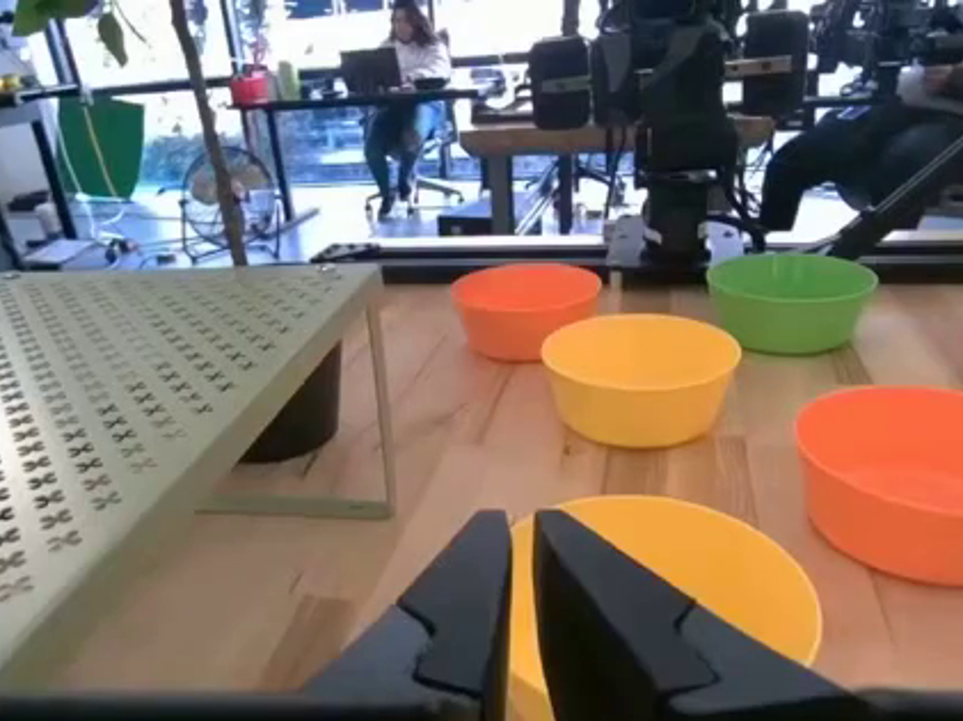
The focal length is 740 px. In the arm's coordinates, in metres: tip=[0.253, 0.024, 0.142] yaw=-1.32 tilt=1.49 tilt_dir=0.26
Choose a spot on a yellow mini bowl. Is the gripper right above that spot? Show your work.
Yellow mini bowl: pixel (641, 367)
Where the gripper would land: (535, 670)
Gap right in the image ≈ 0.103 m
Gap up in the image ≈ 0.385 m
Image right, in the arm's axes = (cos(yaw), sin(yaw)) = (cos(-1.32), sin(-1.32)) = (0.248, -0.969)
Image up, in the arm's axes = (-sin(yaw), cos(yaw)) = (0.969, 0.248)
Move = gap right × image right + gap up × image up = 0.103 × (0.248, -0.969) + 0.385 × (0.969, 0.248) = (0.399, -0.004) m
New position = tip + move = (0.253, 0.024) + (0.399, -0.004) = (0.652, 0.020) m
Length of the move = √(0.399² + (-0.004)²) = 0.399 m
Lined up (within 0.02 m)? 0.399 ≥ 0.02, so no
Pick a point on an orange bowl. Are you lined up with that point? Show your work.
Orange bowl: pixel (950, 481)
Where the gripper would land: (535, 670)
Gap right in the image ≈ 0.229 m
Gap up in the image ≈ 0.242 m
Image right, in the arm's axes = (cos(yaw), sin(yaw)) = (cos(-1.32), sin(-1.32)) = (0.248, -0.969)
Image up, in the arm's axes = (-sin(yaw), cos(yaw)) = (0.969, 0.248)
Move = gap right × image right + gap up × image up = 0.229 × (0.248, -0.969) + 0.242 × (0.969, 0.248) = (0.291, -0.162) m
New position = tip + move = (0.253, 0.024) + (0.291, -0.162) = (0.544, -0.138) m
Length of the move = √(0.291² + (-0.162)²) = 0.333 m
Lined up (within 0.02 m)? 0.333 ≥ 0.02, so no
